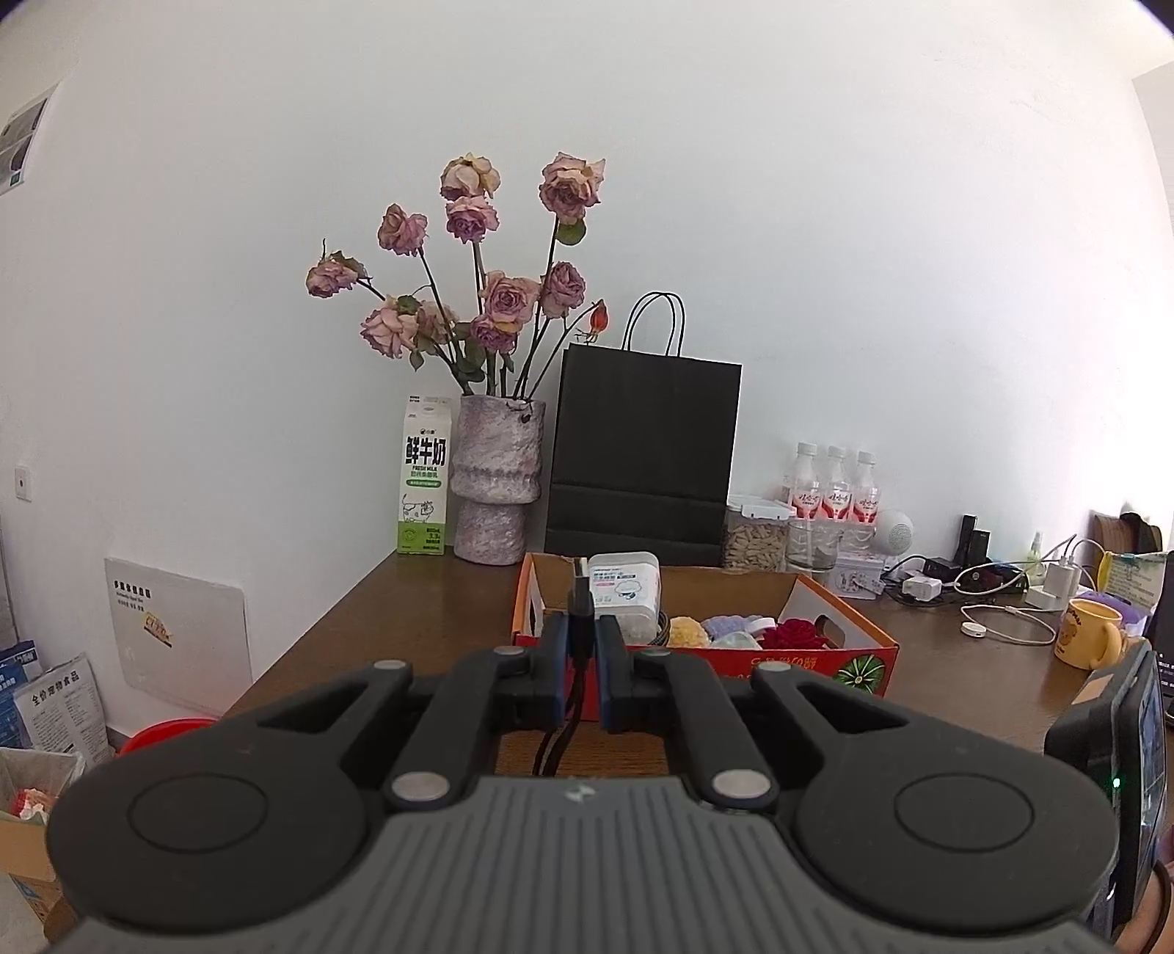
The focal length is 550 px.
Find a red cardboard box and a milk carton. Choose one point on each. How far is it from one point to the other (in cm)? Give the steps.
Red cardboard box: pixel (862, 660), depth ≈ 39.8 cm
Milk carton: pixel (430, 415), depth ≈ 76.4 cm
Offset across the image ≈ 51.5 cm
Depth offset = 76.4 − 39.8 = 36.6 cm
Distance = √(offset across the image² + depth offset²) = √(51.5² + 36.6²) = 63.2 cm
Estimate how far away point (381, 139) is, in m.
0.78
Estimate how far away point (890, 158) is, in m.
0.80
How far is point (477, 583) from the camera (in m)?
0.69
